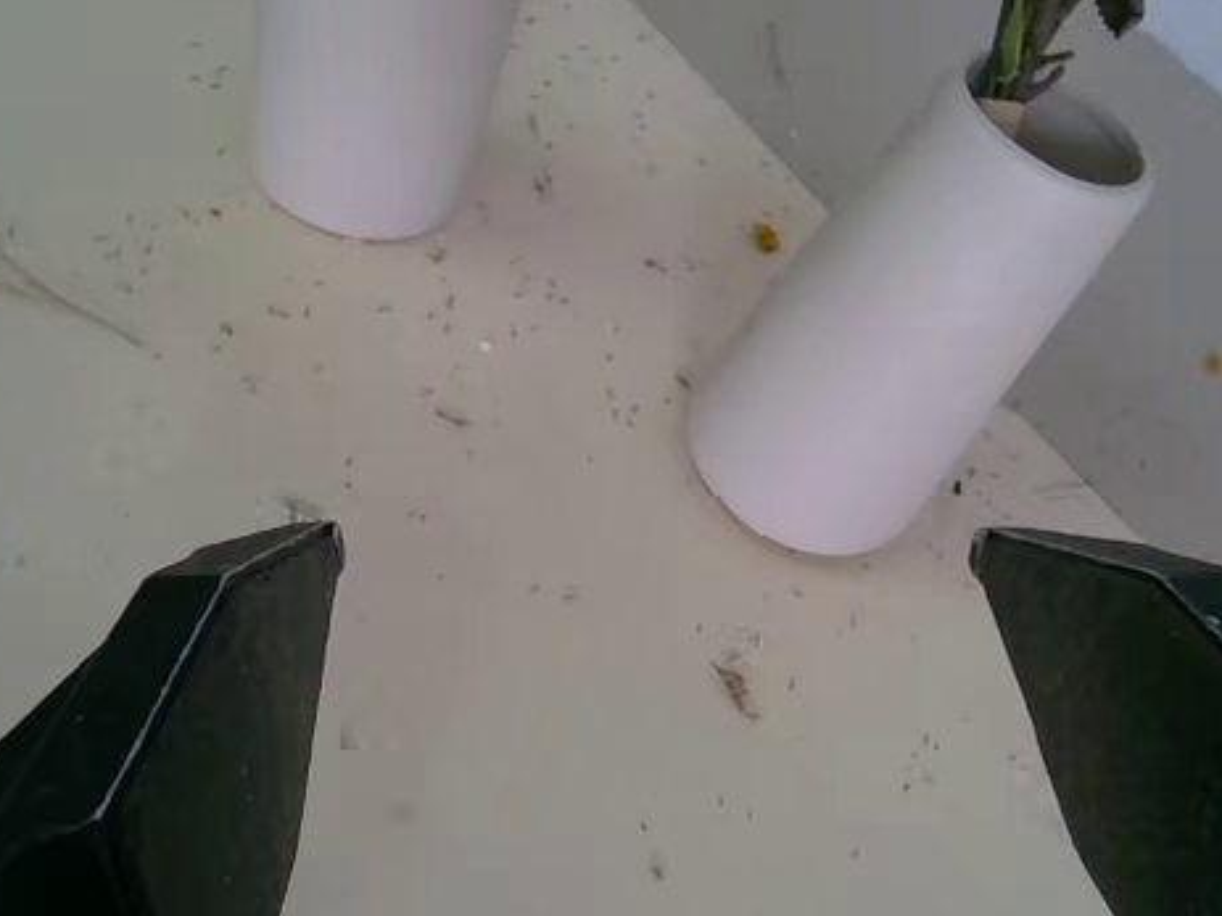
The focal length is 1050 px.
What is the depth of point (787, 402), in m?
0.294
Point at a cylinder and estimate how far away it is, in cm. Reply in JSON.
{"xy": [911, 320], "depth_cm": 26.2}
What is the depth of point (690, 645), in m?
0.295
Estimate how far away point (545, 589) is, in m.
0.290
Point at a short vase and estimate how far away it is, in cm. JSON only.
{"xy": [386, 32], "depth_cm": 28.9}
